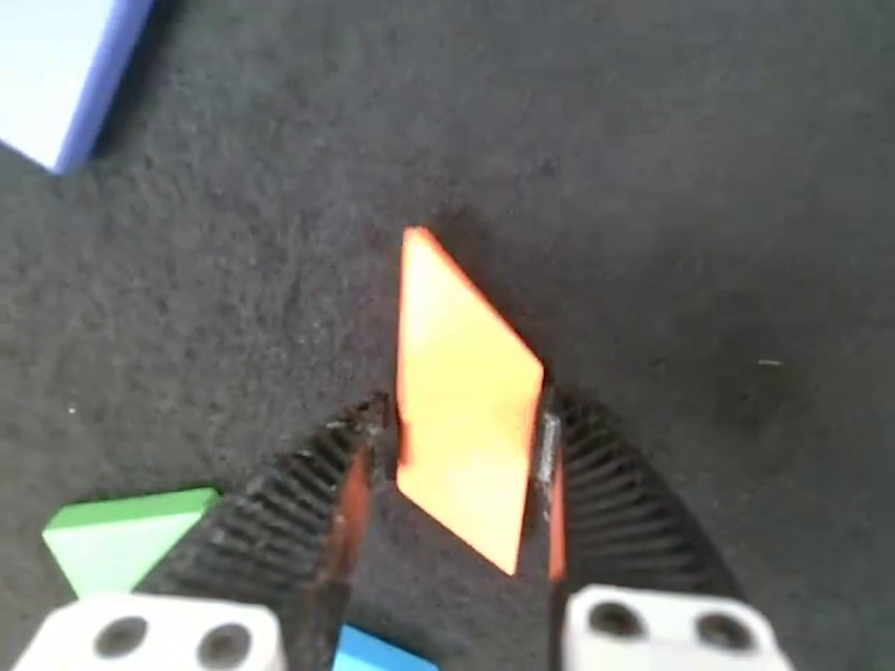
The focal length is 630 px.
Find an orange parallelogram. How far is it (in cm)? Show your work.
Position in the image: (464, 421)
Edge pixels: (398, 398), (539, 403)
Apparent span = sqrt((539 - 398)^2 + (403 - 398)^2) = 141 px
Actual span: about 2.7 cm
Distance = focal length * actual span / apparent span = 630 * 2.7 / 141 = 12.1 cm
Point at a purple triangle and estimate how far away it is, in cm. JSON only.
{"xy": [63, 71], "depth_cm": 9.3}
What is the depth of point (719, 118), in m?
0.100
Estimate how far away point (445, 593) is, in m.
0.147
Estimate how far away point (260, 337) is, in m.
0.120
